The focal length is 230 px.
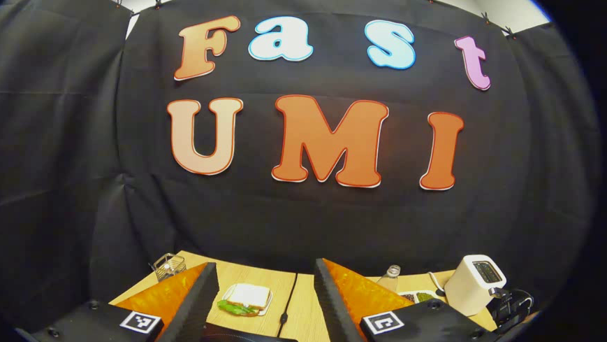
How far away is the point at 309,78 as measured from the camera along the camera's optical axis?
680 mm

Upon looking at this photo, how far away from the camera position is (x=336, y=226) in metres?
0.76

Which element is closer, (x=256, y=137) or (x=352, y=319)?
(x=352, y=319)

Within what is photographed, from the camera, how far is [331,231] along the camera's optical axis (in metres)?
0.76

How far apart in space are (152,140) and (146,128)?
7.2cm

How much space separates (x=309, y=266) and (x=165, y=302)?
800 millimetres

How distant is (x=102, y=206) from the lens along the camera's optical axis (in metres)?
0.64

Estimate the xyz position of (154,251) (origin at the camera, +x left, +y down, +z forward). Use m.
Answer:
(0.715, 0.469, 0.859)

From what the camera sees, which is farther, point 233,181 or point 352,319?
point 233,181

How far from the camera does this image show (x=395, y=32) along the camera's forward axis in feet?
2.00

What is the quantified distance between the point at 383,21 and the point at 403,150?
536mm

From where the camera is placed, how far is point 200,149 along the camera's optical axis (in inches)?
30.51

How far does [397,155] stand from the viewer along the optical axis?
69.5 centimetres

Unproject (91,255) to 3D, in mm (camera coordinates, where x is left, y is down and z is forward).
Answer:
(838, 417, 532)

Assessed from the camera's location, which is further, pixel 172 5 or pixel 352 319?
pixel 172 5

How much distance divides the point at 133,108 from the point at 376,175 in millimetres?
1036

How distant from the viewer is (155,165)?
81.6cm
